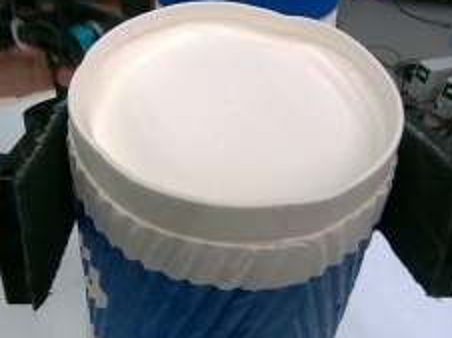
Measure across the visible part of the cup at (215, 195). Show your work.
Actual size ≈ 5.5 cm
Opposite edges: (79, 195), (387, 195)
Size in pixels = 387 - 79 = 308 px
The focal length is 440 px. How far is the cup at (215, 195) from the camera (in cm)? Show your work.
Depth = focal length · actual size / size in pixels = 440 · 5.5 / 308 = 7.9 cm
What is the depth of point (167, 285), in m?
0.074
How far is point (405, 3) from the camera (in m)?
2.683
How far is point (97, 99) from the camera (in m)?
0.082
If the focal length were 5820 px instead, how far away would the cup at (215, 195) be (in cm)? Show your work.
Depth = focal length · actual size / size in pixels = 5820 · 5.5 / 308 = 103.9 cm
